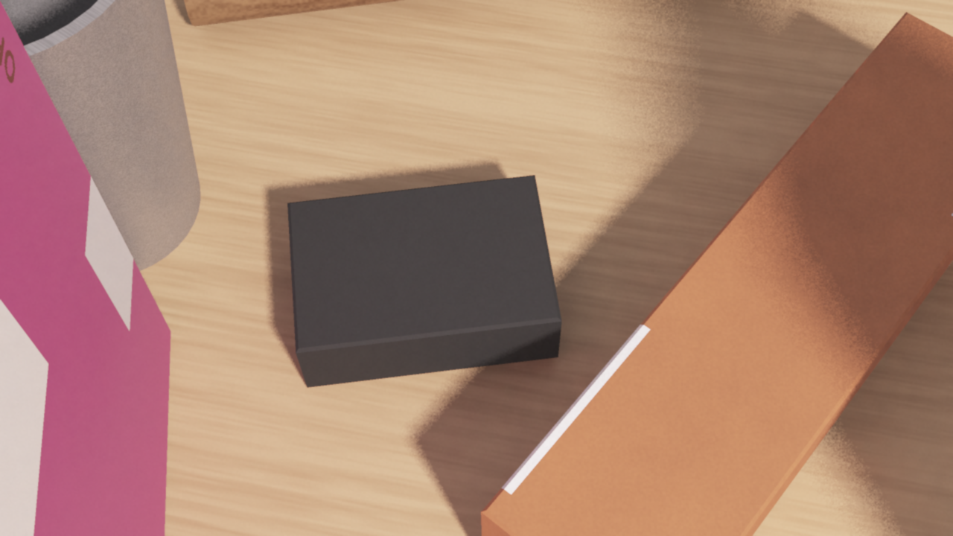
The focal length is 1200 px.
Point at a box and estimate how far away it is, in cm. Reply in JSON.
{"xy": [421, 281], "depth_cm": 29.2}
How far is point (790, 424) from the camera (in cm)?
25.4
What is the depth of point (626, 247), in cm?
32.1
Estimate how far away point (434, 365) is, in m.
0.298
